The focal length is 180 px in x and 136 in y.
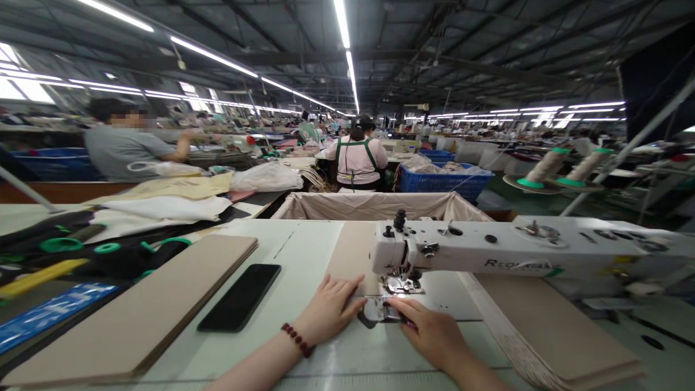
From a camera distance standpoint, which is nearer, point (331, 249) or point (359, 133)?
point (331, 249)

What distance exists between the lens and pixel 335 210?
101.7 centimetres

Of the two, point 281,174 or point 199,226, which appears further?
point 281,174

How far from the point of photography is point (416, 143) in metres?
1.71

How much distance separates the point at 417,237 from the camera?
268mm

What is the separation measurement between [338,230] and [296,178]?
2.116 feet

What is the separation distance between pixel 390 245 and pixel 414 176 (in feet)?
3.98

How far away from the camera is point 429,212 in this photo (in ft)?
3.50

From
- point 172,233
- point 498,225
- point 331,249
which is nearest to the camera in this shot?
point 498,225

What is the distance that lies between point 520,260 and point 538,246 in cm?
4.1

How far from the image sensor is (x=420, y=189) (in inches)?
54.61

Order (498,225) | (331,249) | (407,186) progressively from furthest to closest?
1. (407,186)
2. (331,249)
3. (498,225)

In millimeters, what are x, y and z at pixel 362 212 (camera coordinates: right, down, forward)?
(91, 133, 1035)

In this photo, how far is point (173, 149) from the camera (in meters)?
1.57

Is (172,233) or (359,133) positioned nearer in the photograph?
(172,233)

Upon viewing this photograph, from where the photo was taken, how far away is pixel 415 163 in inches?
53.75

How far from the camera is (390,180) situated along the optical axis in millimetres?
1847

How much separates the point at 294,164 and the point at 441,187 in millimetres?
1250

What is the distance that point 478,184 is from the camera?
4.341 ft

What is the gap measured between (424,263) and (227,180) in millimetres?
1036

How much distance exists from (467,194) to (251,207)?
5.157 ft

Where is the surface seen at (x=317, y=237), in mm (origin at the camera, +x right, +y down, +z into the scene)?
(-91, 175, 571)

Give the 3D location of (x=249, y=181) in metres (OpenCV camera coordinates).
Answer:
(-0.478, -0.091, 0.963)
